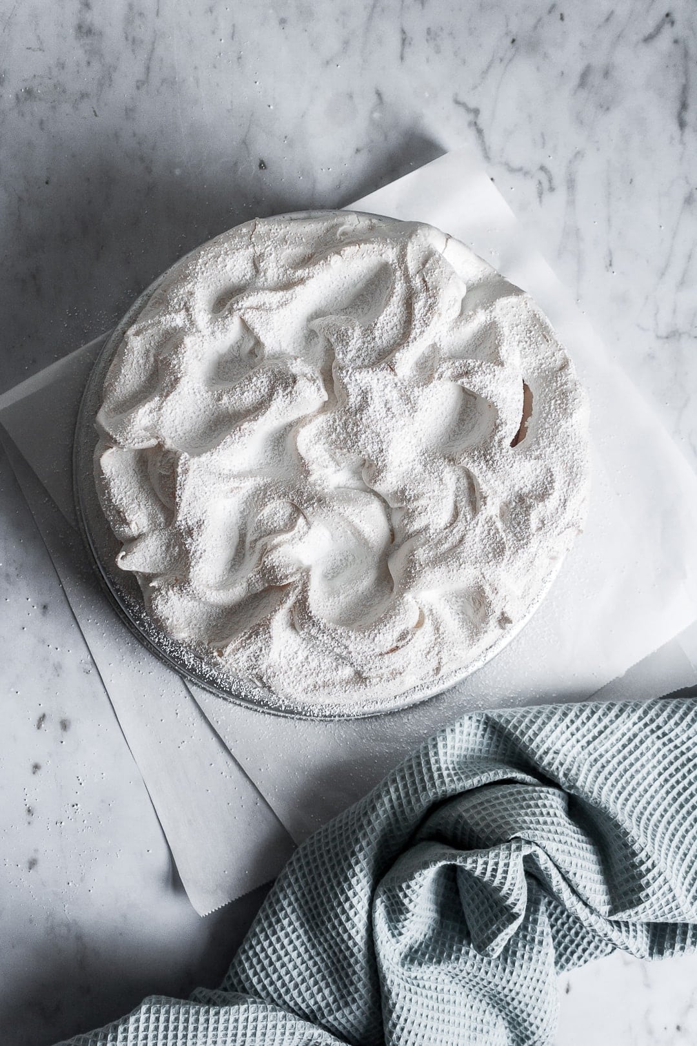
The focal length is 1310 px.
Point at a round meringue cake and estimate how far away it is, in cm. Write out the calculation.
Pixel: (337, 462)
Edges: (325, 212), (350, 713)
Span in pixels = sqrt((350 - 325)^2 + (713 - 212)^2) = 502 px
Real span: about 24.5 cm
Distance from the camera = focal length * real span / span in pixels = 1310 * 24.5 / 502 = 63.9 cm
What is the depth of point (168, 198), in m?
0.76
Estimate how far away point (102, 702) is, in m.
0.74
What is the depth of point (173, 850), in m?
0.74
